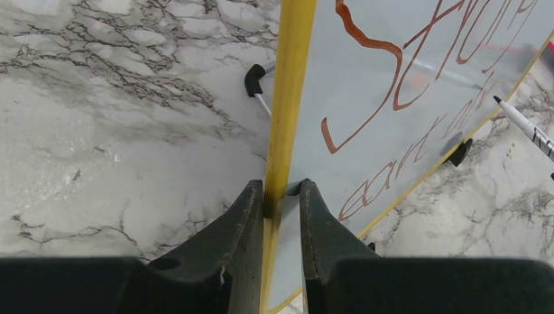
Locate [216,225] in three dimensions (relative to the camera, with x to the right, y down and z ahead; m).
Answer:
(-0.015, 0.017, 0.101)

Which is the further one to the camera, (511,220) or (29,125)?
(511,220)

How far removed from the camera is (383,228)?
0.34 meters

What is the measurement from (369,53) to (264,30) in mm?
208

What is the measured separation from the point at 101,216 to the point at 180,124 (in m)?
0.07

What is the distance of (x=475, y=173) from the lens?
0.41 metres

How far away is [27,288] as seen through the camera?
0.04 meters

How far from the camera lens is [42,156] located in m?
0.23

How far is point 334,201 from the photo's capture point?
0.19 meters

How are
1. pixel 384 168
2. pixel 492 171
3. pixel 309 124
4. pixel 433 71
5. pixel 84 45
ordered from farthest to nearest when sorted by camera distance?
pixel 492 171
pixel 84 45
pixel 384 168
pixel 433 71
pixel 309 124

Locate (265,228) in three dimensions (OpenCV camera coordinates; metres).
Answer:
(-0.004, 0.025, 0.141)

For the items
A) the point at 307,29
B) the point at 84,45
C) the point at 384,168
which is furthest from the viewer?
the point at 84,45

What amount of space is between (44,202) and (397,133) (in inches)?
7.71

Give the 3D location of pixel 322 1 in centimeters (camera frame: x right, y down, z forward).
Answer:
(1.0, -3.5, 8.5)

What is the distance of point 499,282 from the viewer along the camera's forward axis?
3.3 centimetres

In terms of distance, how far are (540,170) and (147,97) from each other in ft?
1.54

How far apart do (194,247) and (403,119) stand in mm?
129

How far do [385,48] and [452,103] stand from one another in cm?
12.9

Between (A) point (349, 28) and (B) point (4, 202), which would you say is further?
(B) point (4, 202)

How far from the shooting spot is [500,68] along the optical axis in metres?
0.26

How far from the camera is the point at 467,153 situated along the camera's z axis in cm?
40.7

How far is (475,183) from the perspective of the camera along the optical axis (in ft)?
1.33

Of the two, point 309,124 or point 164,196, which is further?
point 164,196
